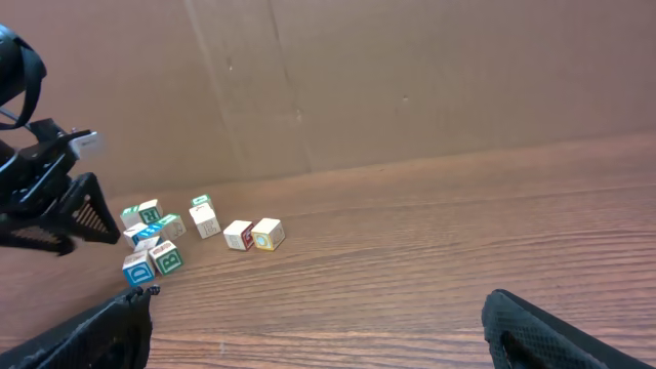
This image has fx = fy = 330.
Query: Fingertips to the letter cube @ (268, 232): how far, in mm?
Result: 347
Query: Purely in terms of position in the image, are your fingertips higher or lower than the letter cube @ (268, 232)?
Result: lower
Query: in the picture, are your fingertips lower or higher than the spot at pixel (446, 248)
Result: lower
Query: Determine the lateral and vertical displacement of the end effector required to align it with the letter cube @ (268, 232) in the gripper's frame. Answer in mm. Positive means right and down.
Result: -76, 166
